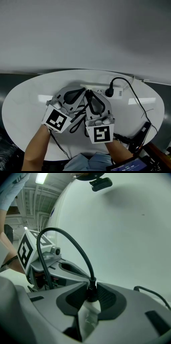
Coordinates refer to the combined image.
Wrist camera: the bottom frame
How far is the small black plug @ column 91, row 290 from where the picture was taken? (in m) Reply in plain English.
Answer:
The distance between the lens and the small black plug @ column 91, row 290 is 0.096 meters.
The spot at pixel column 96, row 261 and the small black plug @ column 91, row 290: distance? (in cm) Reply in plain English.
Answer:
The real-world distance between the spot at pixel column 96, row 261 and the small black plug @ column 91, row 290 is approximately 12.5 centimeters.
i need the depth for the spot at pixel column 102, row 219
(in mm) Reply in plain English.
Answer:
Measured from the camera, the spot at pixel column 102, row 219 is 147 millimeters away.
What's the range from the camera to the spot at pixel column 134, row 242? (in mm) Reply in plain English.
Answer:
The camera sees the spot at pixel column 134, row 242 at a depth of 99 millimeters.
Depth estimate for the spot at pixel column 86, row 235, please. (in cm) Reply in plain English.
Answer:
From the viewpoint of this photo, the spot at pixel column 86, row 235 is 21.3 centimeters away.
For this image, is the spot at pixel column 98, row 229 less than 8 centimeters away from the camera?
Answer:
nope
